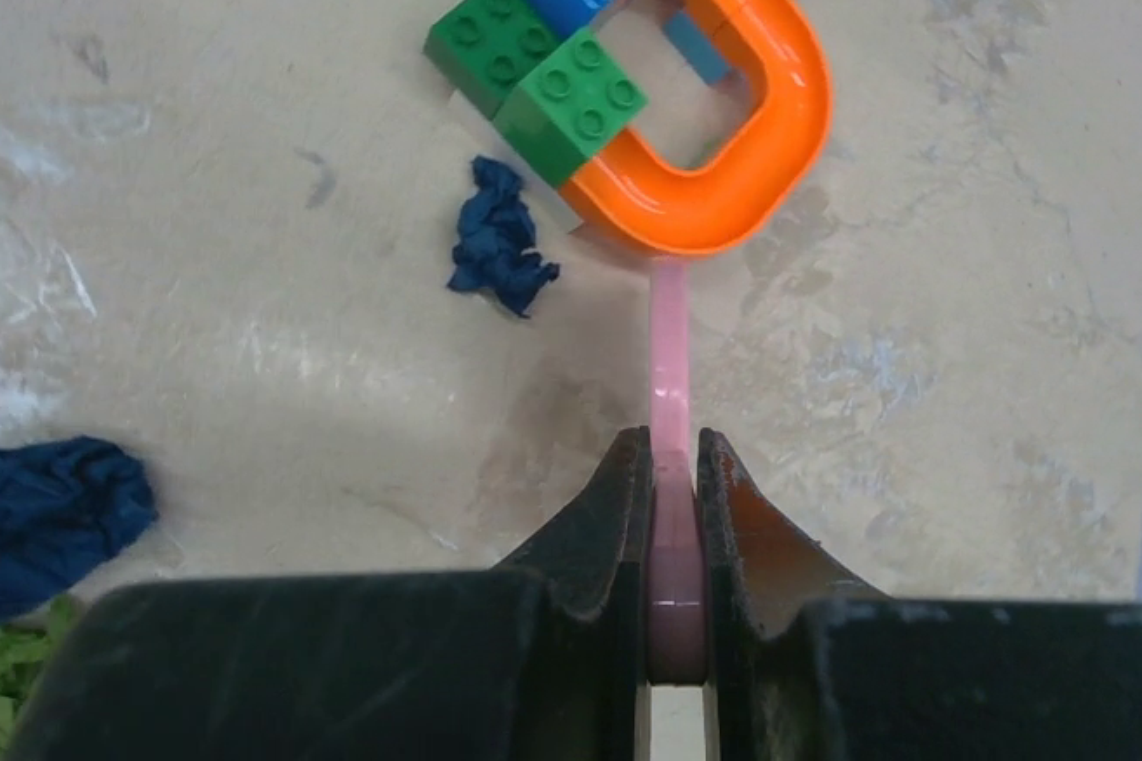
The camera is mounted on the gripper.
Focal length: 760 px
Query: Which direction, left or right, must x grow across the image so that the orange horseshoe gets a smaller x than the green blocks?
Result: left
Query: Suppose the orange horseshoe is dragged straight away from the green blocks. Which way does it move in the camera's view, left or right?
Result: right
